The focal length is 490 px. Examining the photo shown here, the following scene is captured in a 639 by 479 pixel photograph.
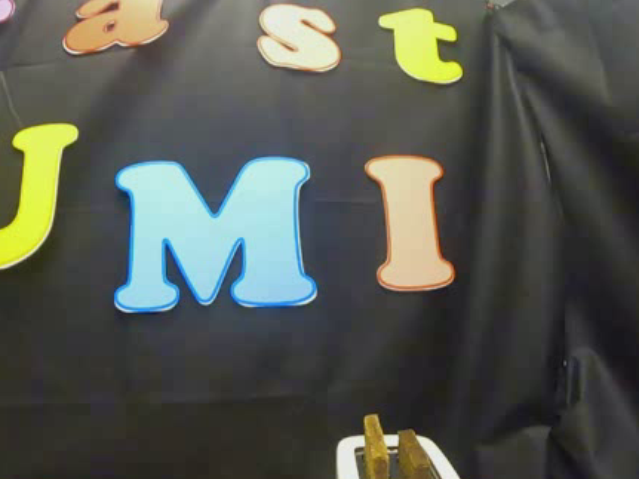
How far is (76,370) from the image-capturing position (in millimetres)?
672

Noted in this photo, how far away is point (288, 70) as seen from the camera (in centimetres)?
90.7

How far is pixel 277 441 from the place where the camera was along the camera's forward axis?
0.72m

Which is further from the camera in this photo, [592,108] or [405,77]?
[405,77]

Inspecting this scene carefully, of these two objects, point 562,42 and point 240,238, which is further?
point 562,42

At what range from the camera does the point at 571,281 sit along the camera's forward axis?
2.770 feet

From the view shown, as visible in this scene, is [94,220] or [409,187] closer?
[94,220]

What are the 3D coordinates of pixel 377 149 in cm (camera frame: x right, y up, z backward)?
(11.2, 20.1, -90.2)

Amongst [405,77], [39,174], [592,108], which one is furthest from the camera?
[405,77]

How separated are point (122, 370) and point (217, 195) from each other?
36.9 cm

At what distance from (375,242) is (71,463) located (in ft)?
2.26

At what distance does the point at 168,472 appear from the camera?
2.174 feet

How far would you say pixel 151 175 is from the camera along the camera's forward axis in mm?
778

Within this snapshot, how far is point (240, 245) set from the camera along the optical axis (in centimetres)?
78.8

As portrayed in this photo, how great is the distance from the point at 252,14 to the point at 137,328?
2.543 ft

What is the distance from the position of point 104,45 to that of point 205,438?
869mm

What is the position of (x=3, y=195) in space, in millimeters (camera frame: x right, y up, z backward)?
(-539, 116, -694)

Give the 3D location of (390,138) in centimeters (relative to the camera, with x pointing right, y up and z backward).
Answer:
(14.0, 22.9, -91.6)

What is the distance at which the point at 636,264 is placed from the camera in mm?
709

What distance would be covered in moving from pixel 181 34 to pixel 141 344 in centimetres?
69.6

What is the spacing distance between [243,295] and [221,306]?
0.04 metres

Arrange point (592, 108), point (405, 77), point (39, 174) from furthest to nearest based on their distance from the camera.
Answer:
point (405, 77)
point (592, 108)
point (39, 174)

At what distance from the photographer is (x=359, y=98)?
928mm
